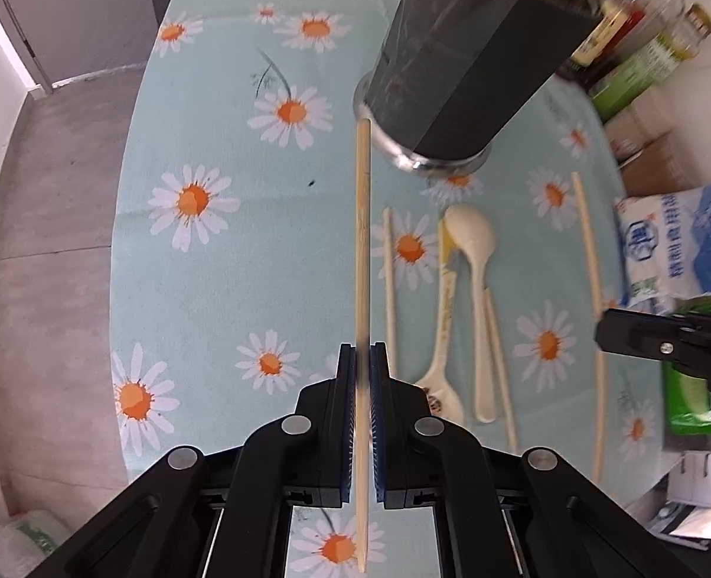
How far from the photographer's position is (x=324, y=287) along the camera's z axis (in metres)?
0.227

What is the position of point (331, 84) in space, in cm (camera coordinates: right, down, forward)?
(-2.0, -16.3, 25.9)

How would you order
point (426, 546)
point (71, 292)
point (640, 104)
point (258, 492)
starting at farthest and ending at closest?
point (71, 292)
point (640, 104)
point (426, 546)
point (258, 492)

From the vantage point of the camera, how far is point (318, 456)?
0.255 ft

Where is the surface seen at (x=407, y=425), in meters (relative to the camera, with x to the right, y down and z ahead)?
(0.012, 0.033, 0.084)

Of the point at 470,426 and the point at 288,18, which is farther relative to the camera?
the point at 288,18

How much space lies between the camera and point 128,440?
181mm

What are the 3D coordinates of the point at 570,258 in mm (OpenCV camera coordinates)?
(184, -24, 274)

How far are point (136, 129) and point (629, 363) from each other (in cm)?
46.6

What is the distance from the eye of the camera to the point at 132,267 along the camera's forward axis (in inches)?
7.97

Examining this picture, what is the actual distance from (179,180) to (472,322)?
8.78 inches

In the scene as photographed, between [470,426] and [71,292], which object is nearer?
[470,426]

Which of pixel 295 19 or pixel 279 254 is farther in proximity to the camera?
pixel 295 19

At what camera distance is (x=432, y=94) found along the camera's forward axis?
189 millimetres

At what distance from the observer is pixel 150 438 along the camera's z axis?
18.5 cm

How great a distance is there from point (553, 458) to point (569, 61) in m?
0.427

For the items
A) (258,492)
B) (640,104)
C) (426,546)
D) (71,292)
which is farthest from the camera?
(71,292)

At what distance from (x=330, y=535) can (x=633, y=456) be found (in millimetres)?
290

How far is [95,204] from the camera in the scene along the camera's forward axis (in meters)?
1.017

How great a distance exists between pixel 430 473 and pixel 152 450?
18.9 cm

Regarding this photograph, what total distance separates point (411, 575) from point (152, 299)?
254mm

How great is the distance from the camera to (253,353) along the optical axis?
0.210 m

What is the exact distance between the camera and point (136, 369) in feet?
0.629
